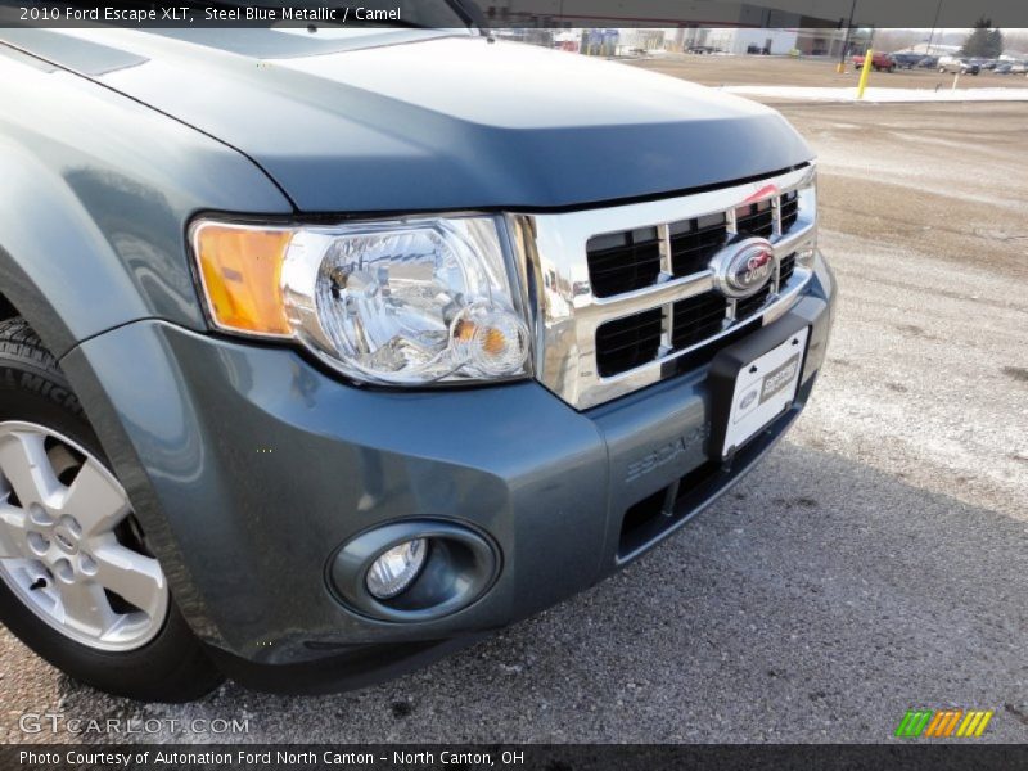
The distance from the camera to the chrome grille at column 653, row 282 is 168.2 cm.
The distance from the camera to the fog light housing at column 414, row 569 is 154.6 cm.
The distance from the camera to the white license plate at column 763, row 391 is 188.8 cm.
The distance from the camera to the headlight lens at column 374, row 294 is 146.3 cm.
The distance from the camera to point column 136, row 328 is 143.5 cm.
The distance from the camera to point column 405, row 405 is 145.1 cm.
